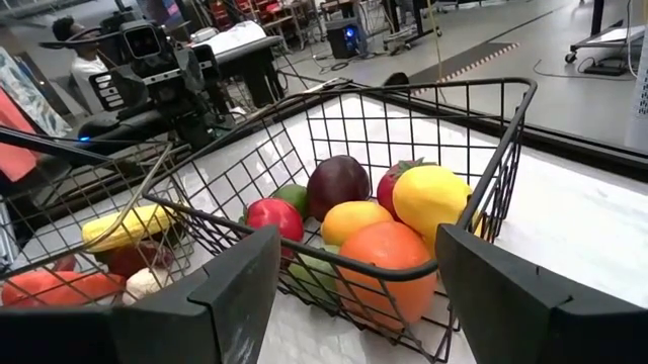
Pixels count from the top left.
Prompt: Robot hand: nearer to the orange near (386,246) or to the yellow fruit near (351,215)?
Response: The orange.

